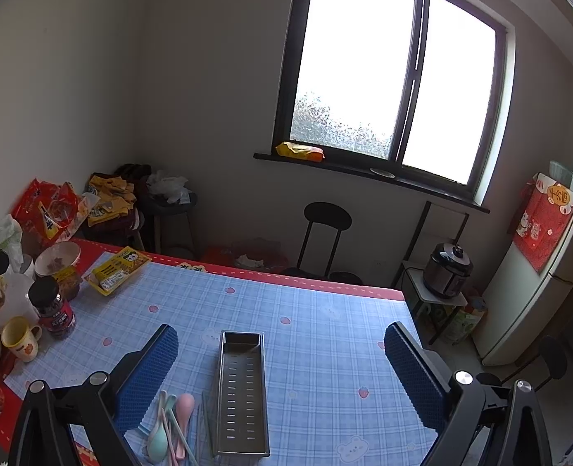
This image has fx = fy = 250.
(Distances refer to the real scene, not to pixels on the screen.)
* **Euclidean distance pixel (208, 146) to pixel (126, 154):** 51.0 cm
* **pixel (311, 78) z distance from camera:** 119.8 cm
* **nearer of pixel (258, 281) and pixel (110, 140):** Pixel (258, 281)
